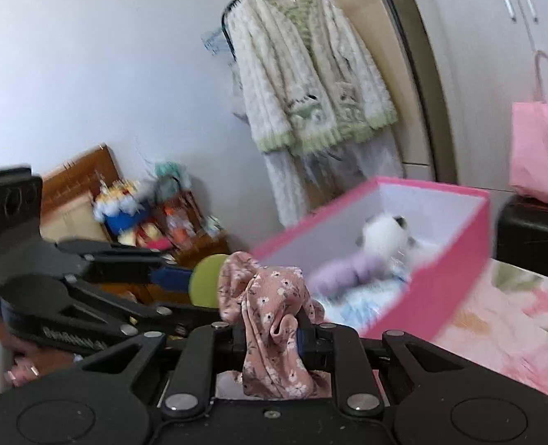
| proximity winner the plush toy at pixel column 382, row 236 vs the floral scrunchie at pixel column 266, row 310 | The floral scrunchie. |
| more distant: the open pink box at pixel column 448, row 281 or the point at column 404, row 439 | The open pink box at pixel column 448, row 281. |
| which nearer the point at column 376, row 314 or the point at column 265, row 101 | The point at column 376, row 314. |
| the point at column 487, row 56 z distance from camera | 25.5 inches. |
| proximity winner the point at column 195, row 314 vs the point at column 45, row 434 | The point at column 45, row 434. |
